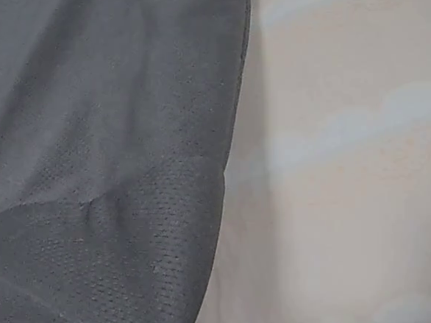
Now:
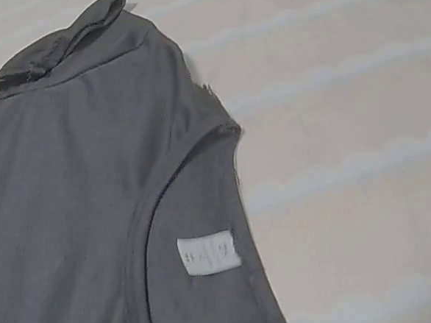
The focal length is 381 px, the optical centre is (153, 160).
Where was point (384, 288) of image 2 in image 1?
out of view
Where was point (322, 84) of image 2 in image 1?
out of view
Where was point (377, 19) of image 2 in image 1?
out of view
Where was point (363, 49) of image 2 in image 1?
out of view
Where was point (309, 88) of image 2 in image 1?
out of view
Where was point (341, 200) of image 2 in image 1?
out of view
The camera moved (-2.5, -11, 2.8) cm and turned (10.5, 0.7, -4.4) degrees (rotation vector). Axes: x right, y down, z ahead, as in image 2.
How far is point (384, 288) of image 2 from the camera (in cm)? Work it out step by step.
In image 1: out of view, so can't triangulate
Depth ≈ 16.0 cm
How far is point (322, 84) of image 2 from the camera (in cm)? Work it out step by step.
In image 1: out of view, so can't triangulate
Depth ≈ 24.4 cm
